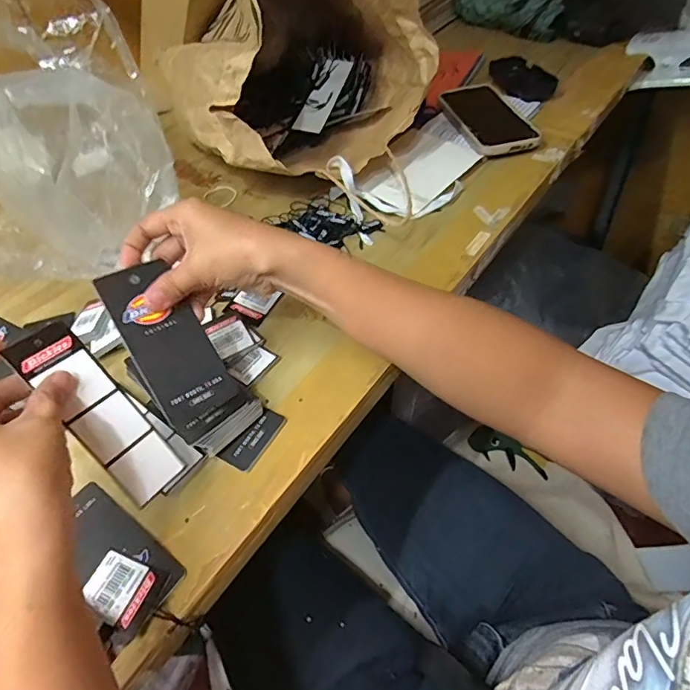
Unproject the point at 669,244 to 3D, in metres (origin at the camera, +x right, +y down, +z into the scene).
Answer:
(0.794, -0.245, 1.149)

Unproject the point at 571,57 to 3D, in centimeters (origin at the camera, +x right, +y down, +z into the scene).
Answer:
(37.1, -47.1, 77.2)

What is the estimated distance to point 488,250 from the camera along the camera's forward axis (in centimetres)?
47.5

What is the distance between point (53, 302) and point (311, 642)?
15.95 inches

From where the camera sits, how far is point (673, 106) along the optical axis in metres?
0.867

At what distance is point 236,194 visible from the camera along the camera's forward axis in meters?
0.583

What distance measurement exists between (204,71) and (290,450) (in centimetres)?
38.3

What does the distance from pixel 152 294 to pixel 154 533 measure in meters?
0.158

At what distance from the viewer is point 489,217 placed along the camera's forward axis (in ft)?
1.626

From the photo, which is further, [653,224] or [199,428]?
[653,224]

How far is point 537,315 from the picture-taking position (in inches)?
38.46

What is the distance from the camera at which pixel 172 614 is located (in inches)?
11.53

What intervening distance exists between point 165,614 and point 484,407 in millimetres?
234

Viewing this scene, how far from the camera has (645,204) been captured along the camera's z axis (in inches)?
43.12

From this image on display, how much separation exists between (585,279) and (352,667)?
942mm

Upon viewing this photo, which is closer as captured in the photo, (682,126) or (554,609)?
(554,609)

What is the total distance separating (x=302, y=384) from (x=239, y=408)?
59 mm

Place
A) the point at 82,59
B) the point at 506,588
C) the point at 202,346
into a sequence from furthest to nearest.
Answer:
the point at 506,588, the point at 82,59, the point at 202,346

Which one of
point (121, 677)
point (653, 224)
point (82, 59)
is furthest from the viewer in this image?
point (653, 224)

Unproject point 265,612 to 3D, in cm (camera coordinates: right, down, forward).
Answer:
(-7.3, 24.7, 45.3)

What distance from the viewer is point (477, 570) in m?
0.463

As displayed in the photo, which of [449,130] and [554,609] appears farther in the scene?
[449,130]

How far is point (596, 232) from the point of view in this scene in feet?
3.948
